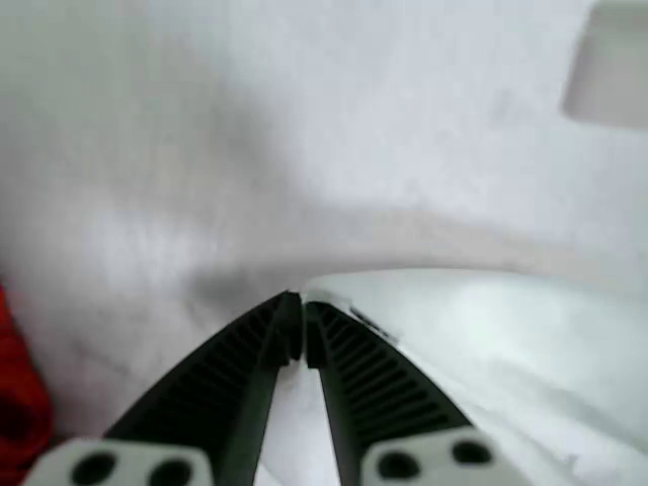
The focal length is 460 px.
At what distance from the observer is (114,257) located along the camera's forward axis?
0.141m

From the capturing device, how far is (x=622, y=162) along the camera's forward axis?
0.131 meters

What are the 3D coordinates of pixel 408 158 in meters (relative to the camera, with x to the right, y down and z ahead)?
(0.024, -0.024, 0.130)

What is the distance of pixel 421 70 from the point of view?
0.119 meters

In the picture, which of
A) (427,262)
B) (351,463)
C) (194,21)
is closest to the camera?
(351,463)

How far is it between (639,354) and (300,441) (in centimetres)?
12.0

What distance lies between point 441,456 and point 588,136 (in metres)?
0.100

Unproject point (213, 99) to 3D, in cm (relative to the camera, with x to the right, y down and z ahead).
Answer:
(-2.9, -3.8, 12.2)

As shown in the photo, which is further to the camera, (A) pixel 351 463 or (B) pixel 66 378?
(B) pixel 66 378

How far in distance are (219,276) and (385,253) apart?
0.173ft

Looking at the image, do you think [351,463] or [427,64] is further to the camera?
[427,64]

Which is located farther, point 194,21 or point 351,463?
point 194,21

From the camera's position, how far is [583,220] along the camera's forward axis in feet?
0.454

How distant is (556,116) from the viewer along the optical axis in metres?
0.125

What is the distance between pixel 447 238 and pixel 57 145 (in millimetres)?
115

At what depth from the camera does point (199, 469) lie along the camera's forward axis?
71mm

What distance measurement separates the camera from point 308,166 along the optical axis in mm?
130

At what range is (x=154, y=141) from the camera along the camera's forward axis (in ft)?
0.415

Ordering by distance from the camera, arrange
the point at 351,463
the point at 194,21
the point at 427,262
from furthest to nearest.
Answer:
the point at 427,262, the point at 194,21, the point at 351,463

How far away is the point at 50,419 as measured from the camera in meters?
0.160

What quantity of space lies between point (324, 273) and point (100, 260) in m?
0.069

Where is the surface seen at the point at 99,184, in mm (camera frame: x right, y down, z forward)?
(-64, -17, 132)

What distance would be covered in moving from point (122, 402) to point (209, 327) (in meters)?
0.046
